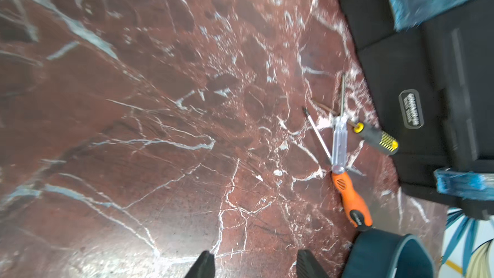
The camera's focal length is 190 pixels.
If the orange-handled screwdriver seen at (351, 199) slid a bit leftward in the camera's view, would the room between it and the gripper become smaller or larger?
Smaller.
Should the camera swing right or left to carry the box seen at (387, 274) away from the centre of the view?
Left.
